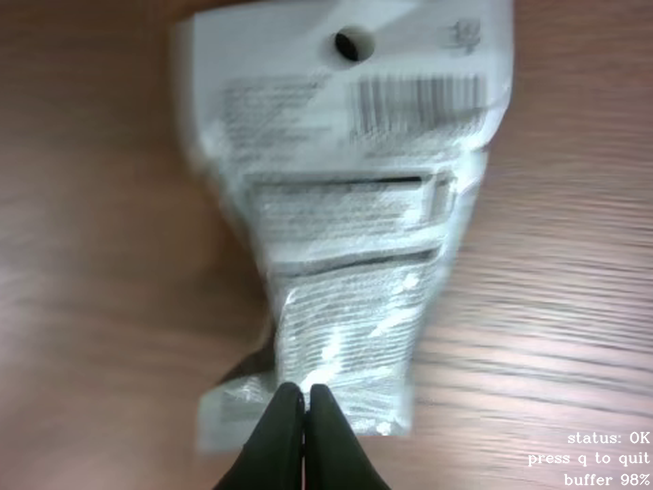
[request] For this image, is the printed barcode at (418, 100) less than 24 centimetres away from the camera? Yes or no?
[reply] yes
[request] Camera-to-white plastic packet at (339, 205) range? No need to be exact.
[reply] I'd say 13 centimetres.
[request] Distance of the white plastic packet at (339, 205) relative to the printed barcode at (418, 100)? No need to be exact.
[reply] I'd say 3 centimetres.
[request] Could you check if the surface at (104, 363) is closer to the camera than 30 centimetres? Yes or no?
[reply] yes
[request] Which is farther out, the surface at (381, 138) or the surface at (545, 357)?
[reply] The surface at (545, 357) is the more distant one.
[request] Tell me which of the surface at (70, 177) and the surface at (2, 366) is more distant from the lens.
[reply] The farther one is the surface at (2, 366).
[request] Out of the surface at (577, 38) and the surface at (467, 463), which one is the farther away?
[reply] It's the surface at (467, 463).
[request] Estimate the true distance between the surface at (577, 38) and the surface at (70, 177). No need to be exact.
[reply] Roughly 15 centimetres.
